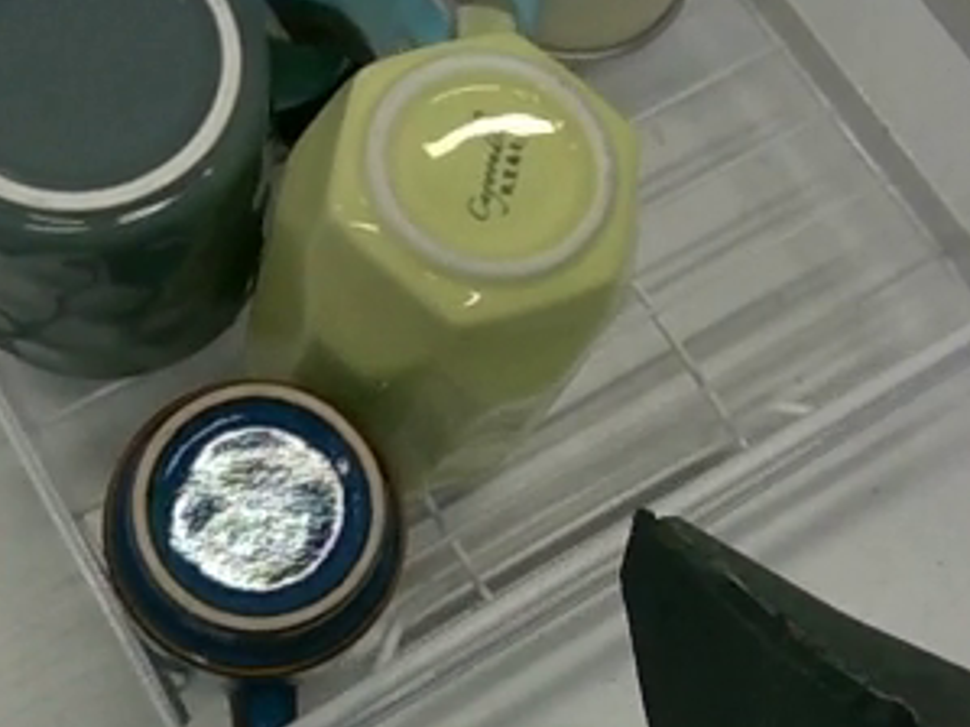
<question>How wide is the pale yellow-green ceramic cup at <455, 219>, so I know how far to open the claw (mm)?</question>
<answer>70mm</answer>
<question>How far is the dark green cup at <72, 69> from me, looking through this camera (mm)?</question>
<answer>267mm</answer>
